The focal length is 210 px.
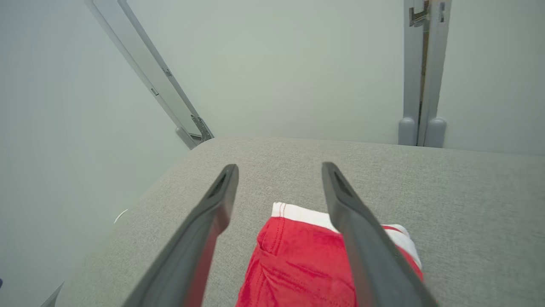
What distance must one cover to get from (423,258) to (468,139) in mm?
479

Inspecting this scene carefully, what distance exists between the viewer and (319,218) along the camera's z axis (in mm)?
229

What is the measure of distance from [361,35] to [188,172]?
522mm

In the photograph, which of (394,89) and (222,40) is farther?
(222,40)

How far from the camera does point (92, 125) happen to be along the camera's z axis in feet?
2.72

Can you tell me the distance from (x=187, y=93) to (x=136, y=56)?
10.37 inches

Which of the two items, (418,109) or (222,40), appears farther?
(222,40)

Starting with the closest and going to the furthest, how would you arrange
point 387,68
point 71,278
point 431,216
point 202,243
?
point 202,243 < point 431,216 < point 71,278 < point 387,68

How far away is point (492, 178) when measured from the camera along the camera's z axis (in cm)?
24.6

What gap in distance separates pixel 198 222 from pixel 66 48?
3.517 feet

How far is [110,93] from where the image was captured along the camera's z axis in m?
0.86

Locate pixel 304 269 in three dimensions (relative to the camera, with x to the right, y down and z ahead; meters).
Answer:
(0.030, 0.110, 0.197)

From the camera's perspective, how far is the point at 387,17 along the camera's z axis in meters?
0.44

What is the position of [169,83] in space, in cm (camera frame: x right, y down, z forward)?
(-51.8, -34.8, 104.7)

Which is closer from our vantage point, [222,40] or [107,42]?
[222,40]

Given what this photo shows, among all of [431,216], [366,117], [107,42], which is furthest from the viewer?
[107,42]

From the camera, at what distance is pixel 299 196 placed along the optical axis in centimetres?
32.2

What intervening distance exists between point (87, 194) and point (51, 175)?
5.68 inches

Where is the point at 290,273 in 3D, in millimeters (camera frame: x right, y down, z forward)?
(17, 114, 198)

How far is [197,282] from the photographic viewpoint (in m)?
0.06

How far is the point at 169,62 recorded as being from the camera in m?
0.97

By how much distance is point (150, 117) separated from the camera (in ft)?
3.28

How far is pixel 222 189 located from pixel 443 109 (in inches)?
24.07
